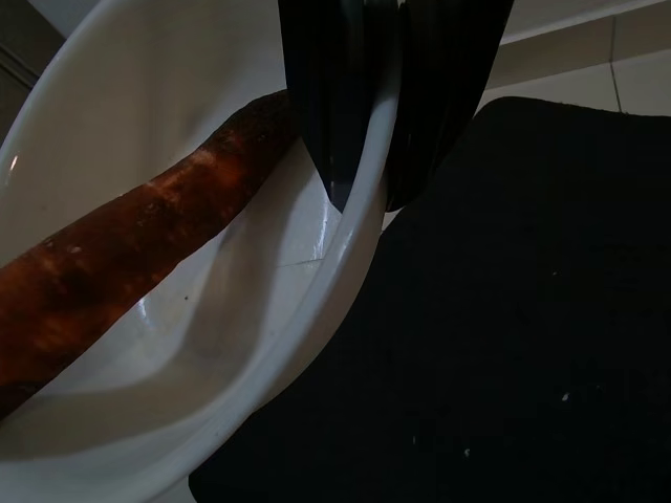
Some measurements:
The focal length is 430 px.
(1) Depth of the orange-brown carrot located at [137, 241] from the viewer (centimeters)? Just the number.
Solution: 10.8
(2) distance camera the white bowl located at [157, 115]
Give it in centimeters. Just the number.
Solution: 16.4
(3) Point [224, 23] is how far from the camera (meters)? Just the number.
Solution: 0.142
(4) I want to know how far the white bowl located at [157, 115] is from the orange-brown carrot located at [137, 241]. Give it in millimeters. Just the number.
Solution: 76
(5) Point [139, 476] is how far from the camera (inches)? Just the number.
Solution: 3.1
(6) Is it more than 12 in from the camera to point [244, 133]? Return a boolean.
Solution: false
